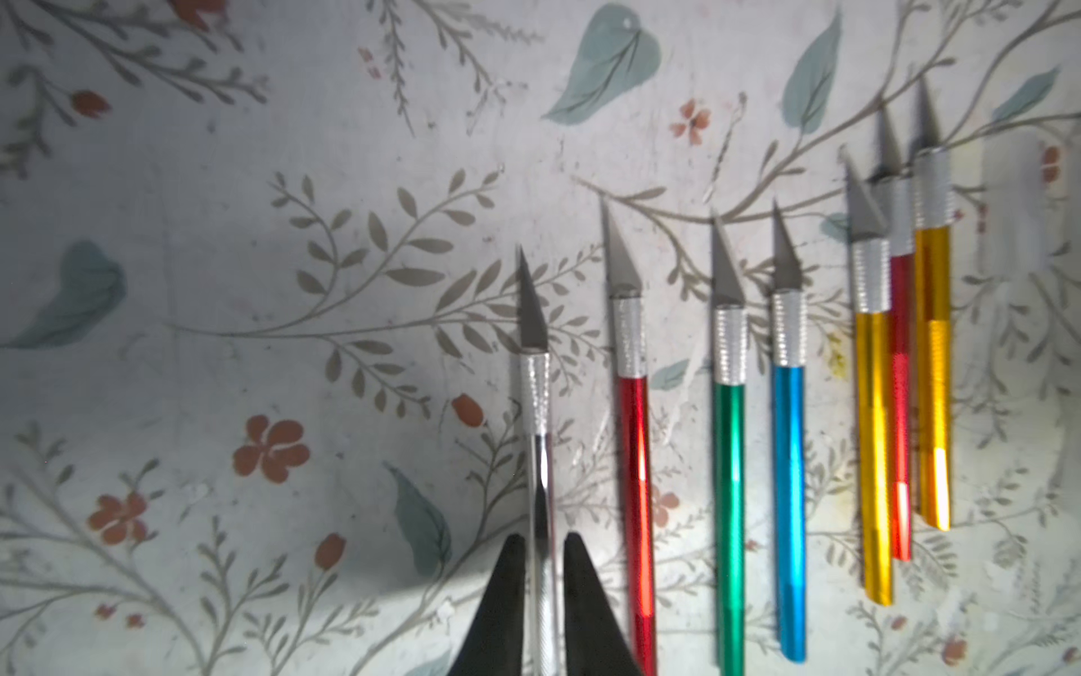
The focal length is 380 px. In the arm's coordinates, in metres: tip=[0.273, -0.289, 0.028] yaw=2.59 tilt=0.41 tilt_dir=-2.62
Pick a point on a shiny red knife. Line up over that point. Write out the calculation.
Shiny red knife: at (634, 468)
Where the gripper would land: (532, 529)
Offset right in the image ≈ 0.028 m
Offset up in the image ≈ 0.016 m
Image right, in the arm's axes = (cos(yaw), sin(yaw)) = (cos(2.59), sin(2.59)) = (-0.852, 0.524)
Image up, in the arm's axes = (-sin(yaw), cos(yaw)) = (-0.524, -0.852)
Move = offset right · image right + offset up · image up = 0.028 · (-0.852, 0.524) + 0.016 · (-0.524, -0.852) = (-0.032, 0.001) m
New position = tip + move = (0.273, -0.289) + (-0.032, 0.001) = (0.241, -0.288) m
Length of the move = √((-0.032)² + 0.001²) = 0.032 m
Lined up already (within 0.02 m)? 0.032 ≥ 0.02, so no
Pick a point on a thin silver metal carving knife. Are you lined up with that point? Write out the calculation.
Thin silver metal carving knife: at (540, 444)
Where the gripper would land: (532, 529)
Offset right in the image ≈ 0.003 m
Offset up in the image ≈ 0.022 m
Image right, in the arm's axes = (cos(yaw), sin(yaw)) = (cos(2.59), sin(2.59)) = (-0.852, 0.524)
Image up, in the arm's axes = (-sin(yaw), cos(yaw)) = (-0.524, -0.852)
Move = offset right · image right + offset up · image up = 0.003 · (-0.852, 0.524) + 0.022 · (-0.524, -0.852) = (-0.014, -0.017) m
New position = tip + move = (0.273, -0.289) + (-0.014, -0.017) = (0.259, -0.306) m
Length of the move = √((-0.014)² + (-0.017)²) = 0.022 m
Lined up (within 0.02 m)? 0.022 ≥ 0.02, so no
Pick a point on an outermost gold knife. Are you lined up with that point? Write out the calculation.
Outermost gold knife: at (934, 381)
Where the gripper would land: (532, 529)
Offset right in the image ≈ 0.127 m
Offset up in the image ≈ 0.034 m
Image right, in the arm's axes = (cos(yaw), sin(yaw)) = (cos(2.59), sin(2.59)) = (-0.852, 0.524)
Image up, in the arm's axes = (-sin(yaw), cos(yaw)) = (-0.524, -0.852)
Move = offset right · image right + offset up · image up = 0.127 · (-0.852, 0.524) + 0.034 · (-0.524, -0.852) = (-0.126, 0.038) m
New position = tip + move = (0.273, -0.289) + (-0.126, 0.038) = (0.147, -0.251) m
Length of the move = √((-0.126)² + 0.038²) = 0.132 m
Lined up (within 0.02 m)? 0.132 ≥ 0.02, so no
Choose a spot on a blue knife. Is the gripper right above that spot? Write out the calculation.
Blue knife: at (790, 468)
Where the gripper would land: (532, 529)
Offset right in the image ≈ 0.077 m
Offset up in the image ≈ 0.011 m
Image right, in the arm's axes = (cos(yaw), sin(yaw)) = (cos(2.59), sin(2.59)) = (-0.852, 0.524)
Image up, in the arm's axes = (-sin(yaw), cos(yaw)) = (-0.524, -0.852)
Move = offset right · image right + offset up · image up = 0.077 · (-0.852, 0.524) + 0.011 · (-0.524, -0.852) = (-0.071, 0.031) m
New position = tip + move = (0.273, -0.289) + (-0.071, 0.031) = (0.202, -0.258) m
Length of the move = √((-0.071)² + 0.031²) = 0.077 m
Lined up (within 0.02 m)? 0.077 ≥ 0.02, so no
